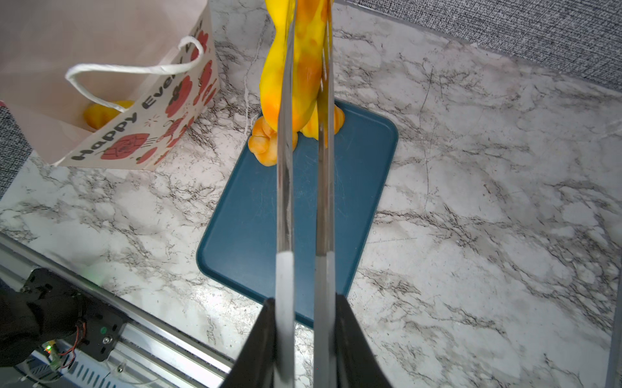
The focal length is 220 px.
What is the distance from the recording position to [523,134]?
425 mm

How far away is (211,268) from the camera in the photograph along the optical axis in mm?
390

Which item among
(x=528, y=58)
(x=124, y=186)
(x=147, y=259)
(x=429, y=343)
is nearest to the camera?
(x=429, y=343)

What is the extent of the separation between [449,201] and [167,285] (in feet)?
1.752

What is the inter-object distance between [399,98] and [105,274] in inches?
25.56

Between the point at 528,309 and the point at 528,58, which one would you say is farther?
the point at 528,58

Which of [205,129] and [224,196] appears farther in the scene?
[205,129]

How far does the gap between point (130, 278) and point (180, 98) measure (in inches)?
12.49

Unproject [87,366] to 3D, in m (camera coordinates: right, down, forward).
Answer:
(-0.362, 0.281, 0.365)

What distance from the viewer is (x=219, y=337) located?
1.217 ft

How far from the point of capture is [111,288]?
1.286 ft

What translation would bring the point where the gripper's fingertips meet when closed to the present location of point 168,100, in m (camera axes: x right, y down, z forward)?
(-0.177, -0.158, 0.191)

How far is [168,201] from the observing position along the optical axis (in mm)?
422

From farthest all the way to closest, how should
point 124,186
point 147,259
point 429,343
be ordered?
1. point 124,186
2. point 147,259
3. point 429,343

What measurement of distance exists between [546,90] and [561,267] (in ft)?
1.069

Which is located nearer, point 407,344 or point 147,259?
point 407,344

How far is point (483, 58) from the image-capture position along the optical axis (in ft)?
1.512

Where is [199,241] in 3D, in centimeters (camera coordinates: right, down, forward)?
(-19.3, 9.2, 40.5)

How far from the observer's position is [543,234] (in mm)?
386

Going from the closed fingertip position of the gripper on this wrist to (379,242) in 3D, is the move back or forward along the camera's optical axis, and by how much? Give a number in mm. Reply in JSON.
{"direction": "forward", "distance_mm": 299}

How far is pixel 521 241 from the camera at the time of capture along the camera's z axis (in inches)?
15.18

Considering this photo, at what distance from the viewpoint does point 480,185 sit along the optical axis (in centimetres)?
40.8

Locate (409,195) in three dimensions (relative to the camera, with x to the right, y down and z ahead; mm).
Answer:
(201, 12, 409)

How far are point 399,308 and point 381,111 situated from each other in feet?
1.139

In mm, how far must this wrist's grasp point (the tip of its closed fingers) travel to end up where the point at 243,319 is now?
339

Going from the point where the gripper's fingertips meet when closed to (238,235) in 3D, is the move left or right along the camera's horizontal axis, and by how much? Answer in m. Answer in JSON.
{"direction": "left", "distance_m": 0.119}

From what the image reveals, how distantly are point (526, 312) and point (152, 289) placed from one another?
0.644m
